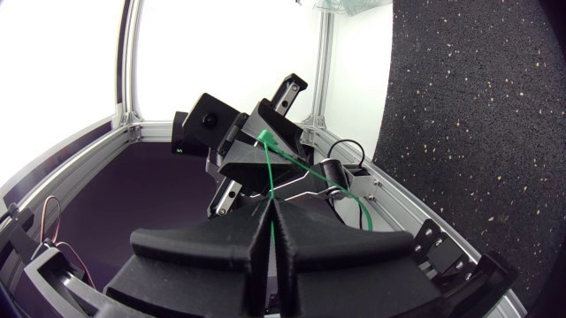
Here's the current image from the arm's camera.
[INFO] pixel 428,256 range from camera: 19.4 centimetres.
[INFO] nearer to lens (pixel 269,203 / pixel 273,32): Pixel 269,203.
[INFO] extra camera distance pixel 286,49 compared to pixel 291,267: 65.5 centimetres.
[INFO] pixel 240,109 z distance from camera: 74.8 centimetres.
[INFO] depth to pixel 194,86: 68.0 centimetres.
